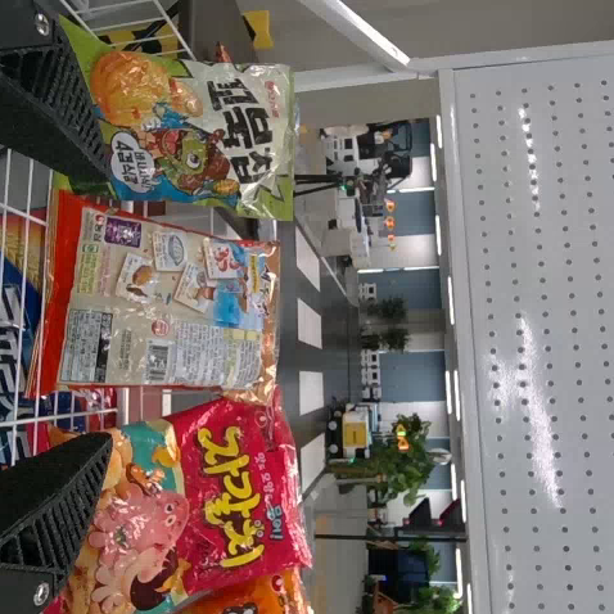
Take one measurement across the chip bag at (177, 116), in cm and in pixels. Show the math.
True span ≈ 13.6 cm
Edges: (166, 200), (185, 61)
Span in pixels = √((185 − 166)² + (200 − 61)²) = 140 px
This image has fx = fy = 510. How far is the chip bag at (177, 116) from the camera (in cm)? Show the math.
Distance = focal length × true span ÷ span in pixels = 510 × 13.6 ÷ 140 = 49.5 cm
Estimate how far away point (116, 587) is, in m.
0.384
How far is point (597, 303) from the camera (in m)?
0.465
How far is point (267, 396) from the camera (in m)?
0.498
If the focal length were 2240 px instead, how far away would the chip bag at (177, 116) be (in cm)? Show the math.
Distance = focal length × true span ÷ span in pixels = 2240 × 13.6 ÷ 140 = 217.6 cm
